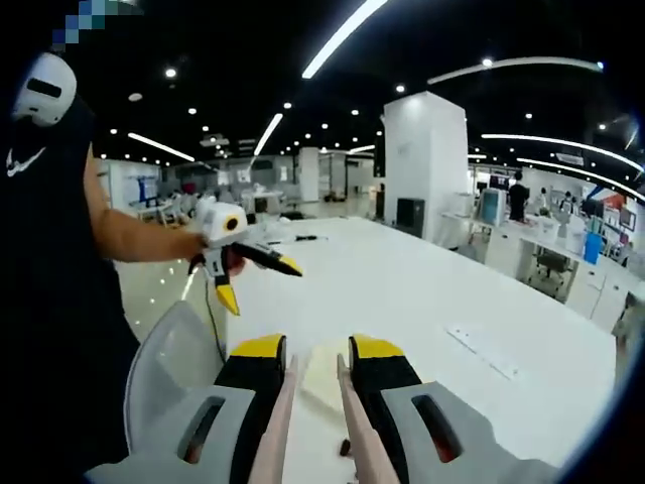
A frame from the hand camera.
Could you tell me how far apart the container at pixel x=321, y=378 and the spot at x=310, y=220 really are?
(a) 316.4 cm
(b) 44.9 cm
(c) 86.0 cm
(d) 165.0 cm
(d)
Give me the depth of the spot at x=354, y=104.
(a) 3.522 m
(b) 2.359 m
(a)
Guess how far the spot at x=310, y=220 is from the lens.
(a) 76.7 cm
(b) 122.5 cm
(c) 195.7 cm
(c)
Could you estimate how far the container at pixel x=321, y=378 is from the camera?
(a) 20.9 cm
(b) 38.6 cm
(b)
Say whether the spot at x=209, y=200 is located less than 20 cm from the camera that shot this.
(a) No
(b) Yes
(a)
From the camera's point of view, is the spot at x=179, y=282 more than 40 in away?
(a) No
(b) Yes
(b)
